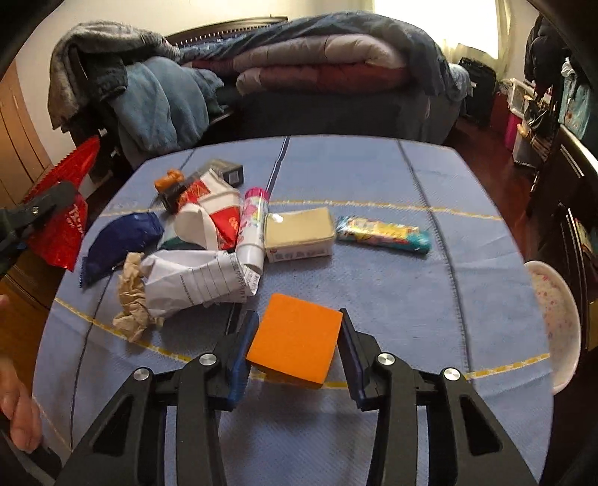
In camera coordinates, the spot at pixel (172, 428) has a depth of 104 mm.
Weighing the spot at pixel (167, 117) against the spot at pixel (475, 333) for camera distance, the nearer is the spot at pixel (475, 333).
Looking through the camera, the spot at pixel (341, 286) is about 158 mm away.
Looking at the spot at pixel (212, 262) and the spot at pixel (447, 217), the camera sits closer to the spot at pixel (212, 262).
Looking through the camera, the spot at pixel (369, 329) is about 137 mm away.
